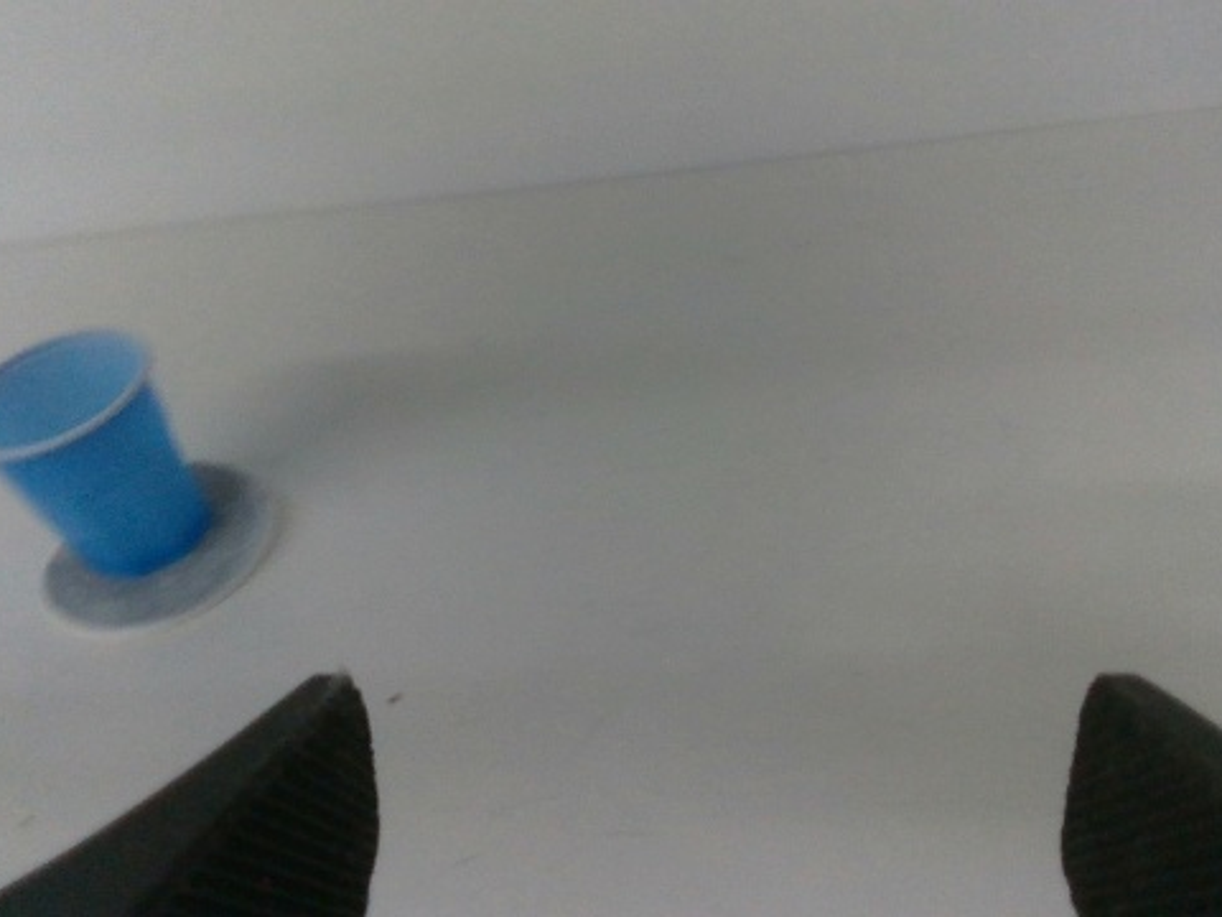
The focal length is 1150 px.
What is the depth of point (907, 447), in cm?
43.0
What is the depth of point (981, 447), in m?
0.423
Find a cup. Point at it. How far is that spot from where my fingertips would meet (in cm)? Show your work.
Where the fingertips would meet: pixel (713, 775), depth ≈ 11.9 cm
Cup: pixel (62, 419), depth ≈ 41.9 cm
Ahead = object depth - fingertip depth = 41.9 - 11.9 = 30.0 cm
Right of the fingertips ≈ -21.8 cm
Down from the fingertips ≈ -4.9 cm
Distance = √(ahead² + right² + down²) = √(30.0² + (-21.8)² + (-4.9)²) = 37.4 cm
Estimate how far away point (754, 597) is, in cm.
38.7
